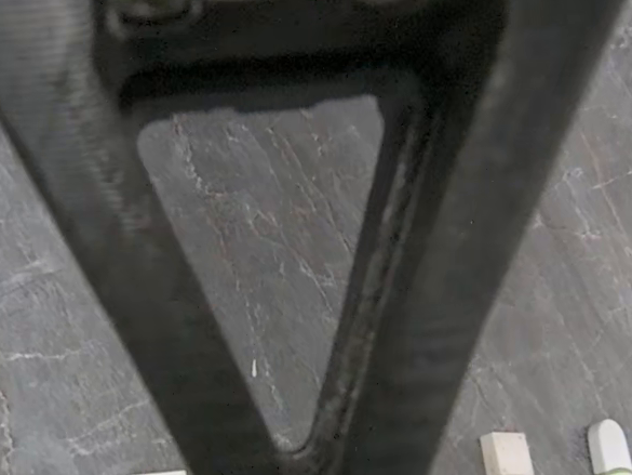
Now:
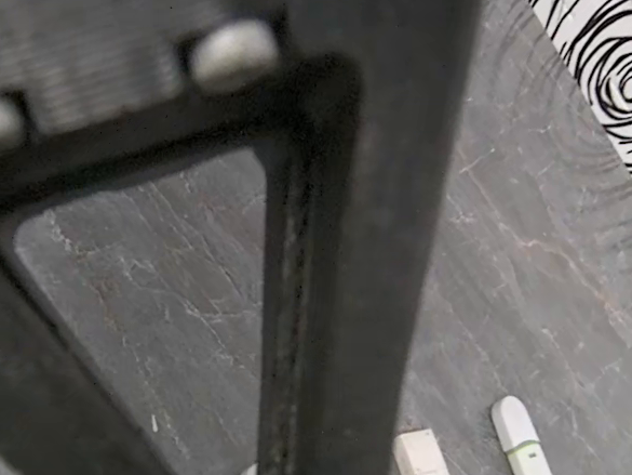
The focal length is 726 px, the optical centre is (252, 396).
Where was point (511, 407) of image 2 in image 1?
[609, 431]
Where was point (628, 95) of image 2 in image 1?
out of view
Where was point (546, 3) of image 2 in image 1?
out of view
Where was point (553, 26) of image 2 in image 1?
out of view
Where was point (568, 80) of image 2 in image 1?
out of view
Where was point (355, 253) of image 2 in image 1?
moved
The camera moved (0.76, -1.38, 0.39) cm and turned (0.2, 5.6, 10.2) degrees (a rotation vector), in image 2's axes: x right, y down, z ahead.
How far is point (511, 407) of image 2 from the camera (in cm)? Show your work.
Same point in image 1: (609, 431)
Lens distortion: small
Corrected for the turn = (609, 431) rotated by (-0.2, -5.6, -10.2) degrees = (526, 377)
Disparity in y = 377 - 407 = -30 px
Pixels from centre = 377 - 396 = -19 px
Depth = (focal length * move down - pixels from centre * move ahead) / disparity = (726 * (-1.38) - (-19) * 0.39) / (-30) = (-1001.88 - (-7.41)) / (-30) = -994.47 / (-30) = 33.1 cm
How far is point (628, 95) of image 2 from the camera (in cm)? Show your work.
Same point in image 1: out of view, so can't triangulate
Depth ≈ 52.3 cm
